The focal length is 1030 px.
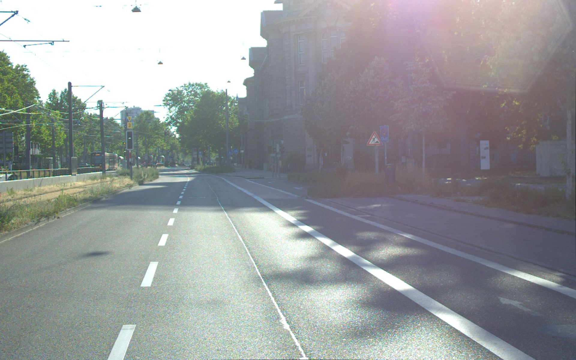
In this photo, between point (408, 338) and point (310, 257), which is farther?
point (310, 257)

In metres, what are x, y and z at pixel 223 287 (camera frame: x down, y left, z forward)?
(1.32, 0.75, 12.27)

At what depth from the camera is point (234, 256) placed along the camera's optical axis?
1611 cm

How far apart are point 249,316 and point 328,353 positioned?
2052mm

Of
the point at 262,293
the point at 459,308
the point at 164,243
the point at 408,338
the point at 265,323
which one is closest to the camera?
the point at 408,338

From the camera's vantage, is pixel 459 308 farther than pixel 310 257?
No

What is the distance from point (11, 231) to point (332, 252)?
677cm

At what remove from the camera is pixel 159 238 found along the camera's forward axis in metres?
19.4

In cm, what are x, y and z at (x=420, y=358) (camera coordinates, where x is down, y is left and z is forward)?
(142, -105, 807)

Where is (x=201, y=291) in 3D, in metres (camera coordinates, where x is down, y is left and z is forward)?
(1.33, 0.99, 12.01)

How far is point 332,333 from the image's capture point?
9.17 m

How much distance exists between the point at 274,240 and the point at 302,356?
11.2 m

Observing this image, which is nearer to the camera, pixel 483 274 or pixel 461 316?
pixel 461 316

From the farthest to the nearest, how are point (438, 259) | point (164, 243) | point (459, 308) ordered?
1. point (164, 243)
2. point (438, 259)
3. point (459, 308)

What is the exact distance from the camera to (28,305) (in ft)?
35.1

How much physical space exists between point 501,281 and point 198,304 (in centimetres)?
424

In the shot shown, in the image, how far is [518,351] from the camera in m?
8.46

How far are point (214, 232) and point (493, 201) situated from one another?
10940mm

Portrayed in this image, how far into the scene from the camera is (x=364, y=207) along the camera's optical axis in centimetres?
3234

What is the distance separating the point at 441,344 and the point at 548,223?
13.6 meters

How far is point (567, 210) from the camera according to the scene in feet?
78.5

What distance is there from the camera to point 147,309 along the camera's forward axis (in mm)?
10515

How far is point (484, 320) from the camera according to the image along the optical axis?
9.97m
